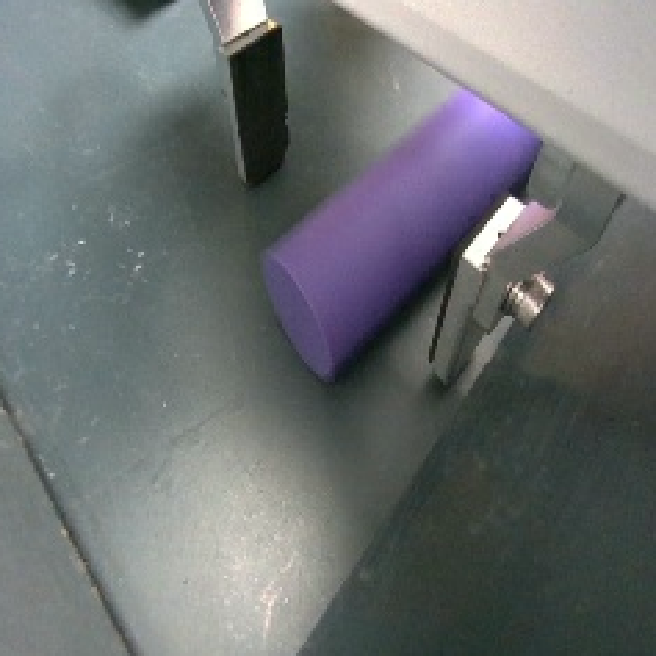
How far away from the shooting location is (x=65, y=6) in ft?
0.723

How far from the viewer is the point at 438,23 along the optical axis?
73mm

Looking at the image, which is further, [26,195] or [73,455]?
[26,195]

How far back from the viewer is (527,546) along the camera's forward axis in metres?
0.081

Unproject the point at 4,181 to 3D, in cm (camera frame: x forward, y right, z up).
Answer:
(17.2, -13.1, 4.4)

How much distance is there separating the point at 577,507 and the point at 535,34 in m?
0.062

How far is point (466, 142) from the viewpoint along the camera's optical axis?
0.437 ft

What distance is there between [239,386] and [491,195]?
0.299 feet

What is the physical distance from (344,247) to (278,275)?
21 mm

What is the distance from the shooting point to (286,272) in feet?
0.378

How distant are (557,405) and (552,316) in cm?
3.0

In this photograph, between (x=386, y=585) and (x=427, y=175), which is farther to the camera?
(x=427, y=175)

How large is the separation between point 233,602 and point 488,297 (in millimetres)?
87

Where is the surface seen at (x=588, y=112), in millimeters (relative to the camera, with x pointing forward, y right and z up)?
(61, 37, 23)

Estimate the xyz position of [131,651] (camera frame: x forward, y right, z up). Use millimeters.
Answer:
(107, -49, -61)

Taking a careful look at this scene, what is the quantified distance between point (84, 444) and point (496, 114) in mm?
150

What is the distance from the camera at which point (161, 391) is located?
135 millimetres

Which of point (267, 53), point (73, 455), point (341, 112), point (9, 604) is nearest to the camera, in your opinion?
point (9, 604)

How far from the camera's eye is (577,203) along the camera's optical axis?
0.273 ft

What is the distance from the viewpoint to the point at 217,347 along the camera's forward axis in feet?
0.460

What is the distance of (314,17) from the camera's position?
0.700 ft

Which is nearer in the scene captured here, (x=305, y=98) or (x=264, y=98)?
(x=264, y=98)

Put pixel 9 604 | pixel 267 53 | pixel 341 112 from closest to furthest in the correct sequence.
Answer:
pixel 9 604 < pixel 267 53 < pixel 341 112
